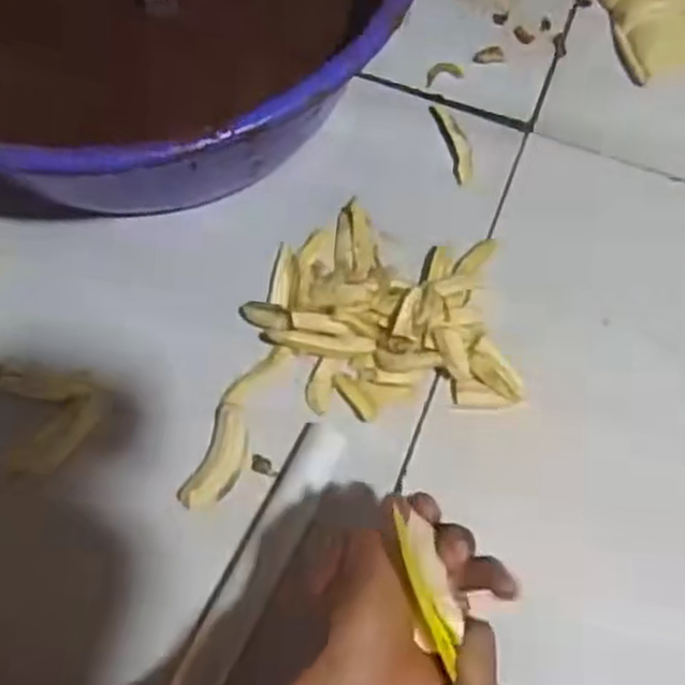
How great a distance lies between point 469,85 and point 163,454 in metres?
0.436

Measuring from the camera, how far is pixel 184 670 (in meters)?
0.454

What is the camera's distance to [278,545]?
0.478 m

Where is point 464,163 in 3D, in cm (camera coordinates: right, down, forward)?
(9.4, -13.9, 59.9)

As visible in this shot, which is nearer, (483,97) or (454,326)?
(454,326)

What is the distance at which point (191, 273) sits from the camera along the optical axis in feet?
2.456

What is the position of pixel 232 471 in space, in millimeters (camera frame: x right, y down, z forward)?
(-68, 78, 499)

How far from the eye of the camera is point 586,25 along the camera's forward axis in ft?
2.130

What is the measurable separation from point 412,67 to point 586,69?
0.492ft

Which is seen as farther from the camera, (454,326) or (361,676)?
(454,326)

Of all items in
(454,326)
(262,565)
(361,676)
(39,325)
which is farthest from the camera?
(39,325)

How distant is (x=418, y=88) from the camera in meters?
0.632

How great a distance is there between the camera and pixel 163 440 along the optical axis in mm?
760

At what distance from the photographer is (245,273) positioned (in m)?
0.763

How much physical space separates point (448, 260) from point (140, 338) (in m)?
0.326

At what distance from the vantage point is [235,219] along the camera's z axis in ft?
2.464

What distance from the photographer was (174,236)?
0.734m

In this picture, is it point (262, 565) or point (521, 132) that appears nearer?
point (262, 565)

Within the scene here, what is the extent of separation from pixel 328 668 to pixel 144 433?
46.8cm

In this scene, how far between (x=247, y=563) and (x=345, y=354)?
145 millimetres

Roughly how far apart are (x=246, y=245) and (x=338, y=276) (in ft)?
0.771

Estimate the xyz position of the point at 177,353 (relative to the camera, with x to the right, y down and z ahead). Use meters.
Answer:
(-0.156, 0.009, 0.756)

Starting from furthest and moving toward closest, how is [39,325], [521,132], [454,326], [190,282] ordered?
[190,282], [39,325], [521,132], [454,326]
